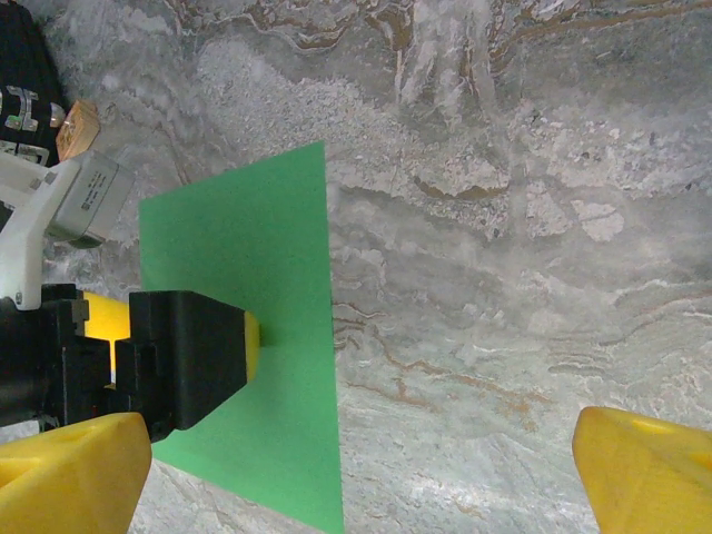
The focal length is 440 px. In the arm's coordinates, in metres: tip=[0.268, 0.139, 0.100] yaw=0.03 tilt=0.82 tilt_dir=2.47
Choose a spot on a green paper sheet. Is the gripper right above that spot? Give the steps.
Green paper sheet: at (238, 238)
Where the gripper would land: (509, 371)
Error right in the image ~ -0.159 m
Error up in the image ~ 0.063 m
Image right, in the arm's axes = (cos(yaw), sin(yaw)) = (cos(0.03), sin(0.03)) = (1.000, 0.030)
Image up, in the arm's axes = (-sin(yaw), cos(yaw)) = (-0.030, 1.000)
Move = error right * image right + error up * image up = -0.159 * (1.000, 0.030) + 0.063 * (-0.030, 1.000) = (-0.161, 0.058) m
Goal = tip + move = (0.268, 0.139) + (-0.161, 0.058) = (0.107, 0.197) m
Length of the move = sqrt((-0.161)**2 + 0.058**2) = 0.171 m
Lined up (within 0.02 m)? 0.171 >= 0.02, so no
